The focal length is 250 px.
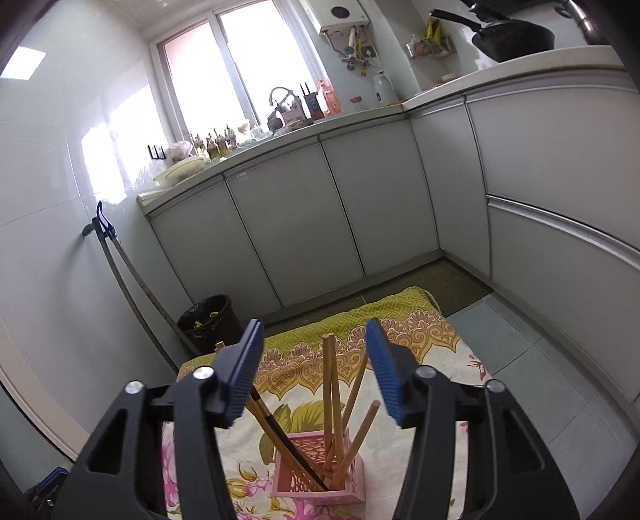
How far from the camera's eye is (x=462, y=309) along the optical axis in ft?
2.637

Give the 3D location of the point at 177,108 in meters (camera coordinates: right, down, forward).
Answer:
(-0.970, -1.100, 1.281)

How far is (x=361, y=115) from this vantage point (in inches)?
32.88

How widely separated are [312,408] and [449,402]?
34.4 cm

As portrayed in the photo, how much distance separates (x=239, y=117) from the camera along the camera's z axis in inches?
54.04

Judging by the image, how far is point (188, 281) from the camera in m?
1.017

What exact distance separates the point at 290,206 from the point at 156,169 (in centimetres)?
81.5

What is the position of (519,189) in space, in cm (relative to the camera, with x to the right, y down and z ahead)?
(54.4, -19.9, 46.5)

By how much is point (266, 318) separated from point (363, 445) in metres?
0.916

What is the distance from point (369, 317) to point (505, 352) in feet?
1.666

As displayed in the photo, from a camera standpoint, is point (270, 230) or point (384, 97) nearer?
point (270, 230)

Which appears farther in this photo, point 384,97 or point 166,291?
point 384,97

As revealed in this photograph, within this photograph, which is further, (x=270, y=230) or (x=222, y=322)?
(x=270, y=230)

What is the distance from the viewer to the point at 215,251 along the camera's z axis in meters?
0.981

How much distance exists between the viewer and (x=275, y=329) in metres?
1.114

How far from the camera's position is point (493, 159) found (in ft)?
1.694

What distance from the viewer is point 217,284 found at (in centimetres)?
103.7
